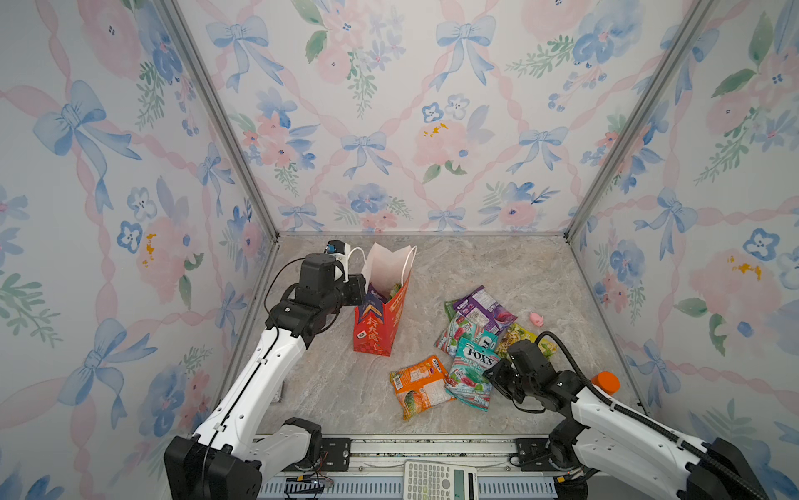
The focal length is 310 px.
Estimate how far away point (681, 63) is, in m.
0.774
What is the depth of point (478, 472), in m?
0.728
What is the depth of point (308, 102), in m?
0.893
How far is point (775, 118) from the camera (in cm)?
57.4
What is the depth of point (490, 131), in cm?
95.3
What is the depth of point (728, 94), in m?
0.666
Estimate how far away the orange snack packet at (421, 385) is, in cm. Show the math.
Opposite edges: (413, 363), (429, 407)
Actual size ≈ 12.0 cm
Size in the image = √((429 − 413)² + (407 − 363)²) = 47 px
Depth = focal length × actual size ÷ size in the image = 310 × 12.0 ÷ 47 = 79.1 cm
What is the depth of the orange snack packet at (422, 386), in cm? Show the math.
Opposite edges: (395, 396), (450, 376)
Actual size ≈ 16.0 cm
Size in the image = √((450 − 395)² + (396 − 376)²) = 59 px
Depth = focal length × actual size ÷ size in the image = 310 × 16.0 ÷ 59 = 84.1 cm
